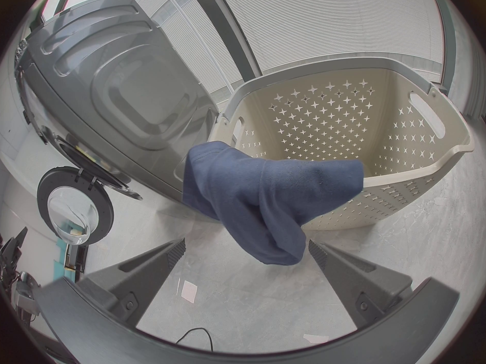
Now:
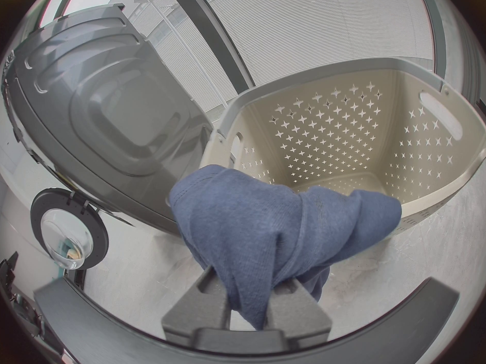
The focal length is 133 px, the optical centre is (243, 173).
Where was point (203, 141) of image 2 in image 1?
[208, 122]
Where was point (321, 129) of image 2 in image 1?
[315, 117]
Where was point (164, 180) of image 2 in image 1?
[173, 155]
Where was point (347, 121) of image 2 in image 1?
[340, 112]
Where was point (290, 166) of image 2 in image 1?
[286, 149]
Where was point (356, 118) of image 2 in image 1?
[348, 110]
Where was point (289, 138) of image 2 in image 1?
[286, 124]
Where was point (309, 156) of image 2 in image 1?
[304, 141]
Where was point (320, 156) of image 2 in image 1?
[314, 143]
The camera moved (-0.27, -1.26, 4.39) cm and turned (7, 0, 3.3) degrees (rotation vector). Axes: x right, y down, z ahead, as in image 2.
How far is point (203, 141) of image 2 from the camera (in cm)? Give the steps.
Same point in image 1: (208, 122)
Lens distortion: small
Corrected for the turn = (208, 122) rotated by (-7, 0, -3.3) degrees = (207, 142)
Shift in x = 207 - 203 = 4 px, too small to triangulate
Depth by eye ≈ 41.1 cm
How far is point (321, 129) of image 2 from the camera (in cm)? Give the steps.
Same point in image 1: (315, 117)
Lens distortion: too large to triangulate
Depth by eye ≈ 27.0 cm
